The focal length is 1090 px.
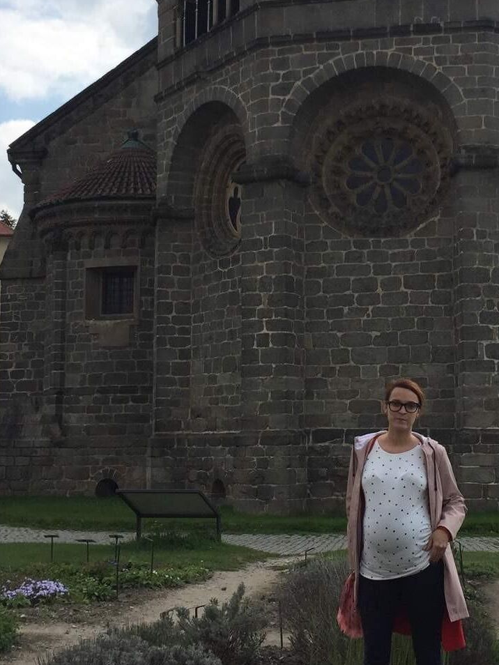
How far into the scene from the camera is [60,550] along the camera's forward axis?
15.9 metres

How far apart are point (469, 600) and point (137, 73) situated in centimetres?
1900

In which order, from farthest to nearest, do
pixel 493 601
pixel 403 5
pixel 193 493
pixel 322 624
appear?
pixel 403 5
pixel 193 493
pixel 493 601
pixel 322 624

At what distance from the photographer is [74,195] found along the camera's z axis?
23.8 metres

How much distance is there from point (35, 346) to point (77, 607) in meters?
14.7

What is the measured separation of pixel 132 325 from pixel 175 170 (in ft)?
11.5

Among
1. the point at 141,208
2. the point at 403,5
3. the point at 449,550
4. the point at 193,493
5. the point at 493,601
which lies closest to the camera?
the point at 449,550

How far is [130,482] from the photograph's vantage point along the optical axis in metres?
22.9

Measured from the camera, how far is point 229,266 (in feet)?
68.5

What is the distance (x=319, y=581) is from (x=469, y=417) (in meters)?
9.49

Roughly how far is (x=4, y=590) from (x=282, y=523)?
7.10 m

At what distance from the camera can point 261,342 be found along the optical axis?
62.1 feet

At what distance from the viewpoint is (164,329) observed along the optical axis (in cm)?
2187

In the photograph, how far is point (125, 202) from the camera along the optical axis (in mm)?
23292

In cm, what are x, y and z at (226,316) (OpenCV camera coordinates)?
(-43, -30, 2066)

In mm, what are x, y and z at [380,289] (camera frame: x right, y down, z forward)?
(2311, -760, 19138)

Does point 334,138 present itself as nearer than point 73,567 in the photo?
No

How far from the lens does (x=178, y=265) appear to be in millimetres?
22111

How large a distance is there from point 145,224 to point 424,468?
18.0 metres

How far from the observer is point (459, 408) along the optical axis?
18039 mm

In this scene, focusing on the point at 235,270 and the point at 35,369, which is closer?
the point at 235,270

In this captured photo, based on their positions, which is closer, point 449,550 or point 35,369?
point 449,550

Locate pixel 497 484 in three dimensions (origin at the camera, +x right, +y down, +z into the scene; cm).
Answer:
(404, 247, 1764)
